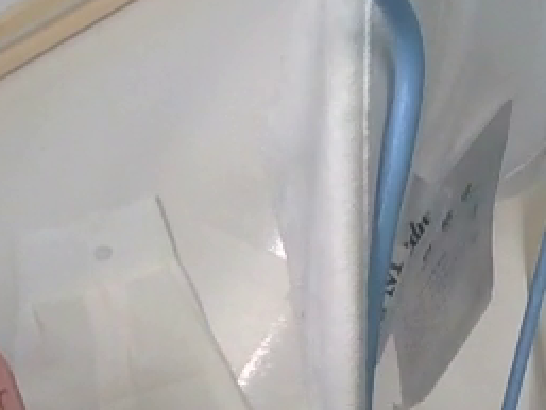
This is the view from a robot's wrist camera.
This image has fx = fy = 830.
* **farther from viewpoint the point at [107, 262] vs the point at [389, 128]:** point at [107, 262]
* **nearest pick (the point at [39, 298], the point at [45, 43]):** point at [39, 298]
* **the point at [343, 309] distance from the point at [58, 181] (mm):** 570
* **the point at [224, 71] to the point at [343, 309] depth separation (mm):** 564
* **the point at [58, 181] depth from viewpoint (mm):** 647
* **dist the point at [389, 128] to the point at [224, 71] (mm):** 572
